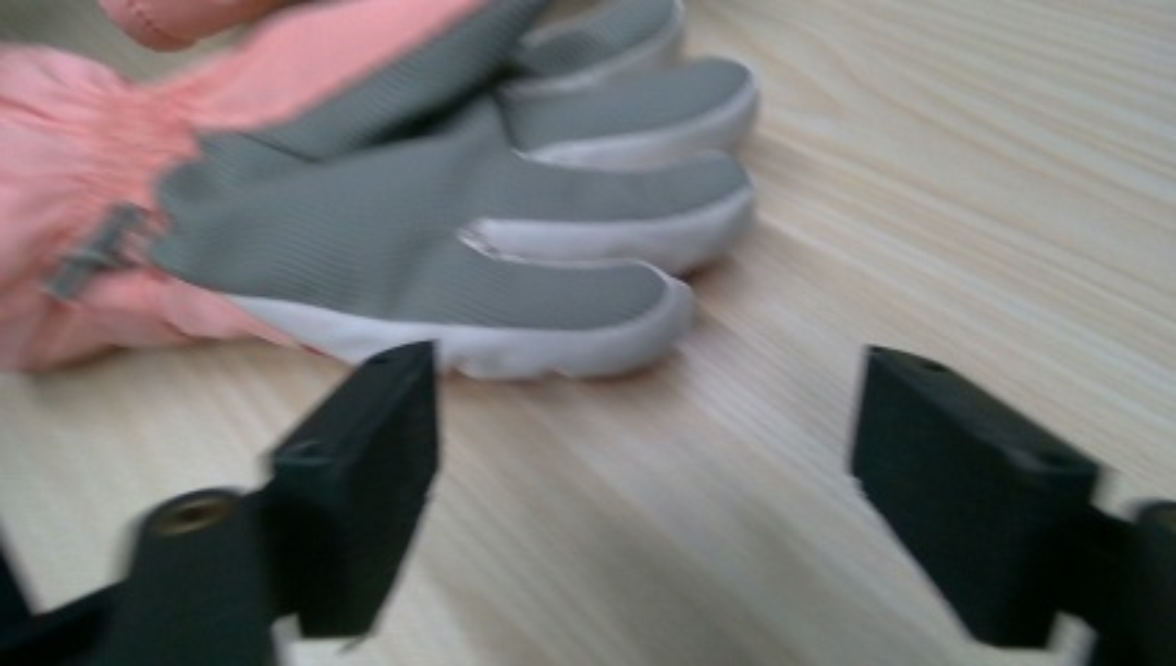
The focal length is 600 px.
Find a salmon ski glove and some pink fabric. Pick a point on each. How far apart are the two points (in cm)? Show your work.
Salmon ski glove: pixel (459, 212), depth ≈ 14.0 cm
Pink fabric: pixel (95, 131), depth ≈ 14.8 cm
Gap in the image plane ≈ 9.5 cm
Depth gap = 14.8 − 14.0 = 0.8 cm
Straight-line distance = √(gap in the image plane² + depth gap²) = √(9.5² + 0.8²) = 9.5 cm
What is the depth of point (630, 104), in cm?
15.3
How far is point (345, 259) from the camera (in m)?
0.14
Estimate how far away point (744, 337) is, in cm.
15.0
